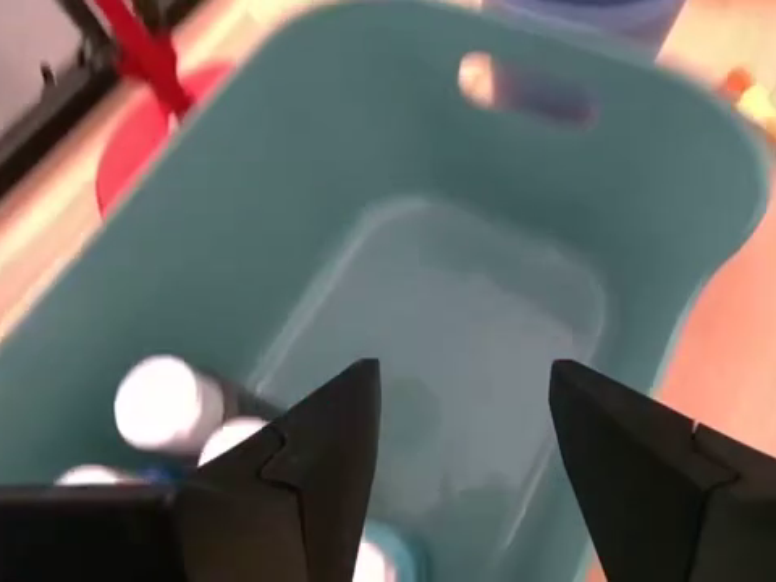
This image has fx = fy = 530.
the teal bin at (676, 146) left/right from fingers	right: 0.08 metres
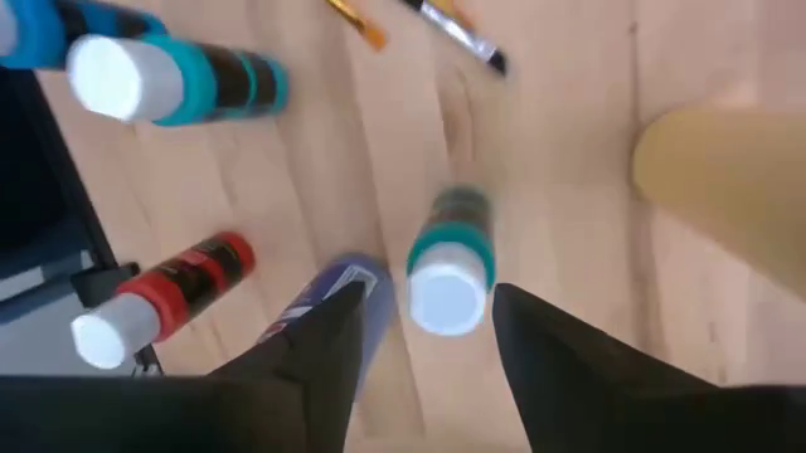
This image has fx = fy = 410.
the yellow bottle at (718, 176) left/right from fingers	right: 0.09 metres
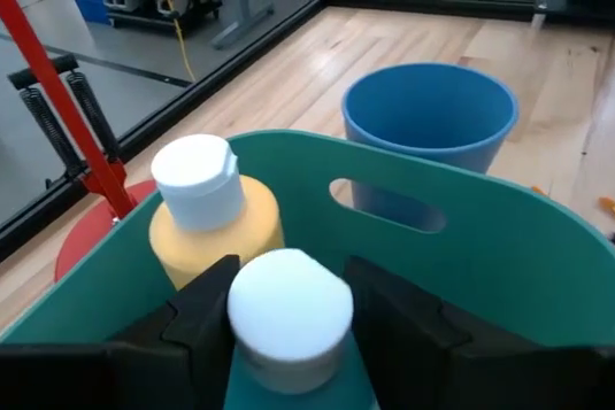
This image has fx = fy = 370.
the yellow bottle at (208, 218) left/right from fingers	left: 0.03 metres
